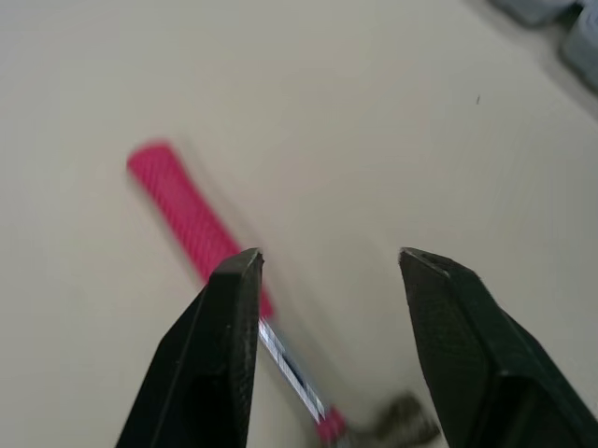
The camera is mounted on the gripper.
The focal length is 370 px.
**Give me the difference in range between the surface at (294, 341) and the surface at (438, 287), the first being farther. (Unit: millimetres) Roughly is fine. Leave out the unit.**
84

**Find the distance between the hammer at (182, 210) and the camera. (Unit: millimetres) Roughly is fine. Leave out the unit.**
163

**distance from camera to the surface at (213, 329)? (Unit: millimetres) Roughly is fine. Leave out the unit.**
63

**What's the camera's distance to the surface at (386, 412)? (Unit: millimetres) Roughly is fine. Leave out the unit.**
149

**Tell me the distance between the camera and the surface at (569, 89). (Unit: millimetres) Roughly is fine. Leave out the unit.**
203

